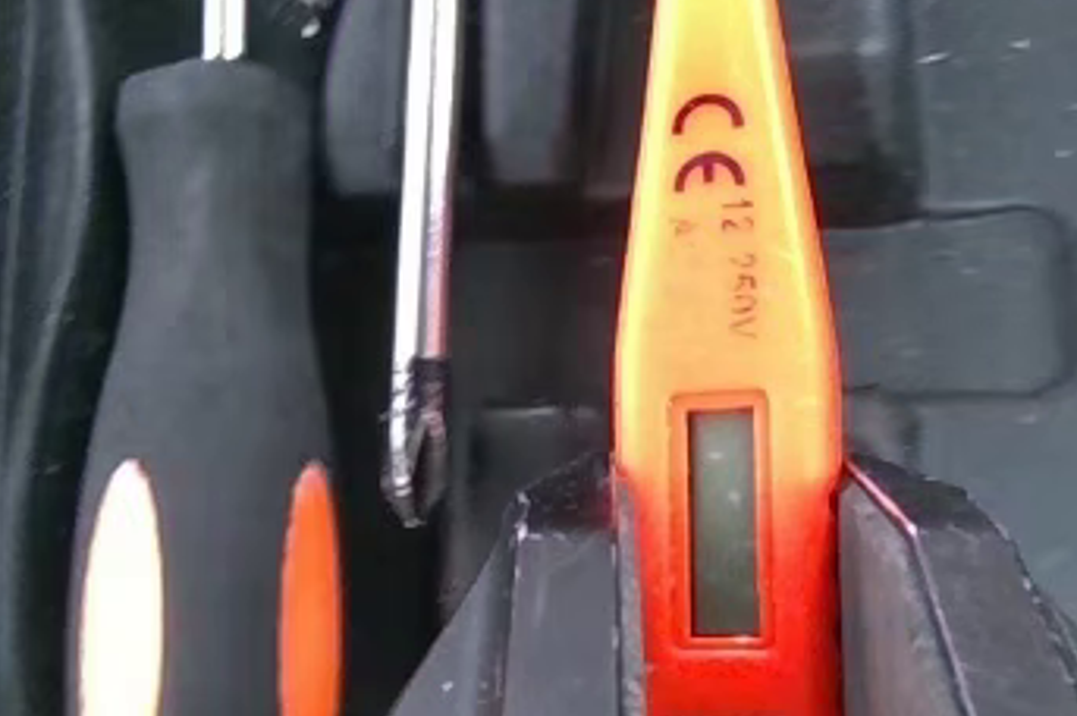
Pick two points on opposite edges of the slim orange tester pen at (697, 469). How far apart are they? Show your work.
True size ~ 1.7 cm
Endpoints: (613, 472), (842, 464)
Size in pixels = sqrt((842 - 613)**2 + (472 - 464)**2) = 229 px
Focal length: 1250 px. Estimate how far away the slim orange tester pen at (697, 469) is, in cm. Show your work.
Distance from the camera = focal length * true size / size in pixels = 1250 * 1.7 / 229 = 9.3 cm
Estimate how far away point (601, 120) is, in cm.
11.7
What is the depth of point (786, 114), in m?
0.094
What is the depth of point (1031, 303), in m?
0.115
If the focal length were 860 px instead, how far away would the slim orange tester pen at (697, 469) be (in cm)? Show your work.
Distance from the camera = focal length * true size / size in pixels = 860 * 1.7 / 229 = 6.4 cm
